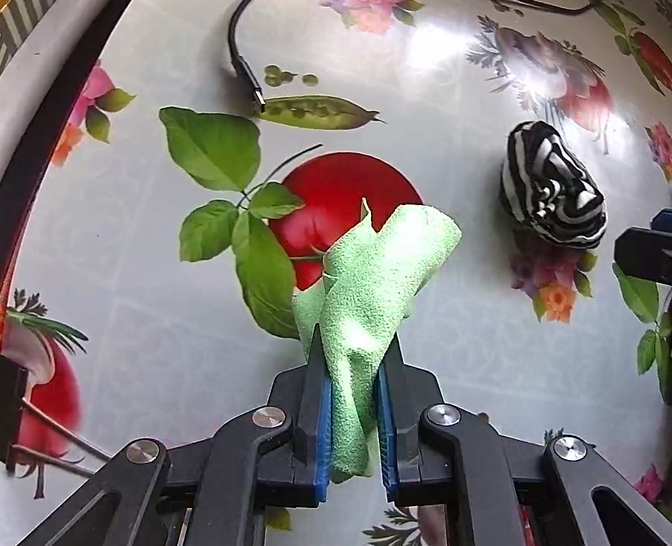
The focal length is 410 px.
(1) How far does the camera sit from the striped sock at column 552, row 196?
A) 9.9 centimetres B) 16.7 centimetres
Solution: B
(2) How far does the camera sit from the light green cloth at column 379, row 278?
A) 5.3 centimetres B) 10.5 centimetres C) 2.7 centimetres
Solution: B
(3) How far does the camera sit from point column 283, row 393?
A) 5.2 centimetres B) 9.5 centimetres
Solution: B
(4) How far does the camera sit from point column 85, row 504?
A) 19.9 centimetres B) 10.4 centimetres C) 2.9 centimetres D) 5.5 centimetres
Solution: D
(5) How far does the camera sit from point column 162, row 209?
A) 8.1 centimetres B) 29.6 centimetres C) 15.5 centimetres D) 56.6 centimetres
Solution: C
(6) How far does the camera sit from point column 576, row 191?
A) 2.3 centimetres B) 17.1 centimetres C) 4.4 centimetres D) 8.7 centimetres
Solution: B
